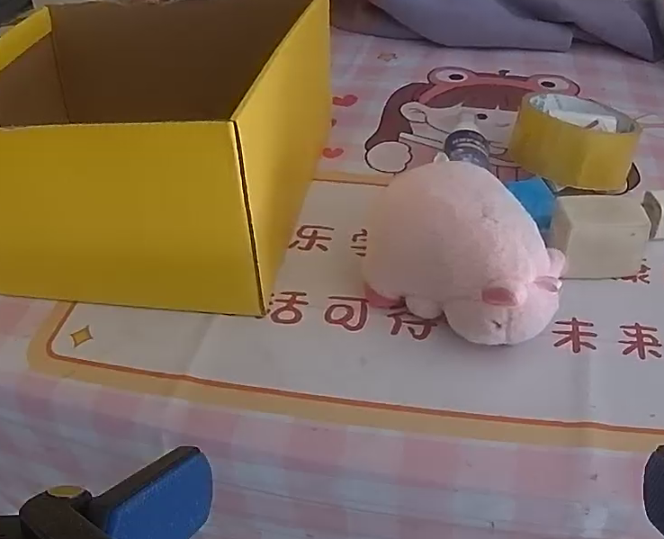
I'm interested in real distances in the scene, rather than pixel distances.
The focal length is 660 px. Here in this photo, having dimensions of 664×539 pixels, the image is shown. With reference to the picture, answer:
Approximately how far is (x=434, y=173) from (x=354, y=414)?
0.125 metres

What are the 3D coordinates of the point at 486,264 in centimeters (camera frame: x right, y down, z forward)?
(7.1, -0.3, 30.4)

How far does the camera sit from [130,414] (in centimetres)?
31.8

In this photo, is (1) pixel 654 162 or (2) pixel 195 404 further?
(1) pixel 654 162

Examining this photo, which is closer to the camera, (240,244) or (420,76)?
(240,244)

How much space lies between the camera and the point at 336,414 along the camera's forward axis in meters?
0.312

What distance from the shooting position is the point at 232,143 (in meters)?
0.295

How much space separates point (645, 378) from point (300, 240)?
0.218 meters

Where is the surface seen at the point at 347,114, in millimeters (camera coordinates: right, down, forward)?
(11, -127, 544)

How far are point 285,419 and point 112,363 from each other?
0.340 feet

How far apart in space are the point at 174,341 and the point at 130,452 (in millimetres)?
64

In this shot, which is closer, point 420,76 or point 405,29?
point 420,76

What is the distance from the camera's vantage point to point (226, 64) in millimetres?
491

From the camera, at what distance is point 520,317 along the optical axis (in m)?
0.304

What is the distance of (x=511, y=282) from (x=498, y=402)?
6.0 centimetres

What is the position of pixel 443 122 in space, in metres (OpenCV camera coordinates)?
(0.088, -0.119, 0.529)

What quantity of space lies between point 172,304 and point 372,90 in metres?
0.302

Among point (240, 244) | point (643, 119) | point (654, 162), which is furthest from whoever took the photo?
point (643, 119)

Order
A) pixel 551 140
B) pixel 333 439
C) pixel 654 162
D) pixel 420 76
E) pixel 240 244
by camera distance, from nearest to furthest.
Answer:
pixel 333 439
pixel 240 244
pixel 551 140
pixel 654 162
pixel 420 76

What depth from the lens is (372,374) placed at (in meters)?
0.330

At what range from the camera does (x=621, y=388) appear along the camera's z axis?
31.1 cm

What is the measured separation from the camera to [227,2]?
1.512 ft

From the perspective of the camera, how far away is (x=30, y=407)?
335mm
